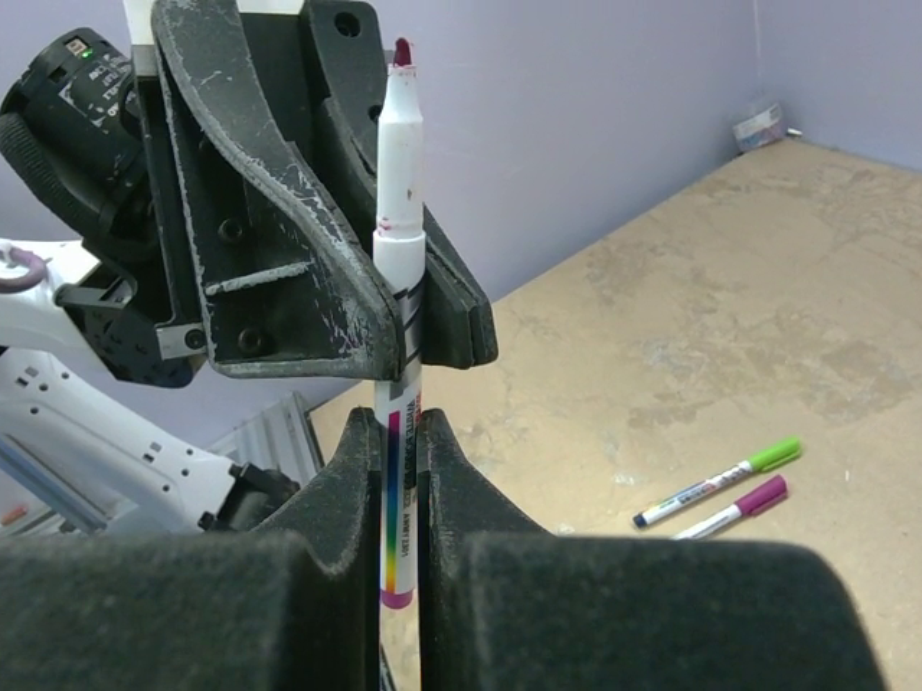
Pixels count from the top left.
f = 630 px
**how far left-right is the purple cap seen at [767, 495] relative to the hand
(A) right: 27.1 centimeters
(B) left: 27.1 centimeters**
A

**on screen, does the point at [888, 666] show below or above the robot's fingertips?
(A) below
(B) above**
A

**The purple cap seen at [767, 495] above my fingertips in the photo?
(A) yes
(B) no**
B

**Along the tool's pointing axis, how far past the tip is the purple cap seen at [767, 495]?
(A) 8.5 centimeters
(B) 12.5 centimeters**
B

